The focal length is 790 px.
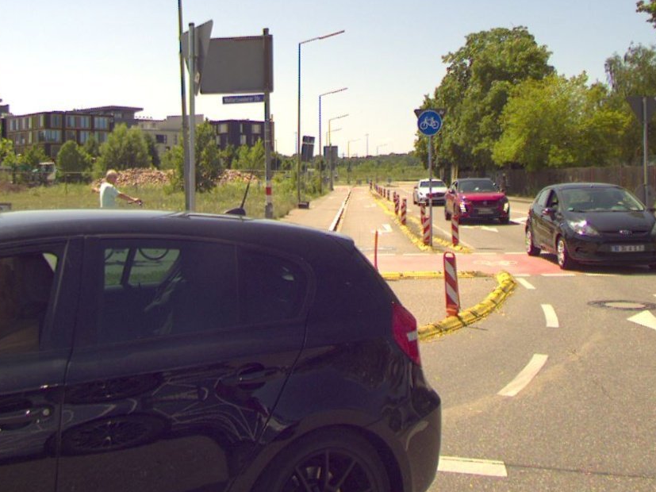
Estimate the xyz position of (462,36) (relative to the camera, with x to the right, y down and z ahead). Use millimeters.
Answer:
(12836, -19466, 76980)

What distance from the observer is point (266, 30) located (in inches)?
599

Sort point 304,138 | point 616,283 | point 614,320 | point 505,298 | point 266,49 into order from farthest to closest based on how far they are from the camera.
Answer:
1. point 304,138
2. point 266,49
3. point 616,283
4. point 505,298
5. point 614,320

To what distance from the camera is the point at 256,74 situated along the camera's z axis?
15435 mm

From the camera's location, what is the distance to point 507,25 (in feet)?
254

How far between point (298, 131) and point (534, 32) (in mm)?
44381

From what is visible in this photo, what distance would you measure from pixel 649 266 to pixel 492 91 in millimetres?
51089

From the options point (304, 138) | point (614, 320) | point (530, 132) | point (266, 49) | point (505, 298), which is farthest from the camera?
point (530, 132)

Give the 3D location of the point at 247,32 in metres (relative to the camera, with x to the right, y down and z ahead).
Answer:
(-1.59, -4.06, 15.28)

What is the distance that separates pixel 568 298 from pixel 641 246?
3662mm

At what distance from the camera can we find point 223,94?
15337 mm

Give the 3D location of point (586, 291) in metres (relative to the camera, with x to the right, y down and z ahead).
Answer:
(3.45, 0.56, 11.36)

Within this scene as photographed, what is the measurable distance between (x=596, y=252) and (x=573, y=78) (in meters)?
49.8

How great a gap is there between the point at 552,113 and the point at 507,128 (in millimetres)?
8155

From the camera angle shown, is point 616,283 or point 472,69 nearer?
point 616,283

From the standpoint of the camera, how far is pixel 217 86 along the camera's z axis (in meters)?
15.5

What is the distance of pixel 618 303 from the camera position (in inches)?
403

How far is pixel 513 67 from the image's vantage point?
63.6m

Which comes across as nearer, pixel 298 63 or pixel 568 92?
pixel 298 63

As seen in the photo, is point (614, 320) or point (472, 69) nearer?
point (614, 320)

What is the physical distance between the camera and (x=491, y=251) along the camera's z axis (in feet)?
56.7

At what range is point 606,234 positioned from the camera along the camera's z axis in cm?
1361

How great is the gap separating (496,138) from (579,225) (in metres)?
51.1
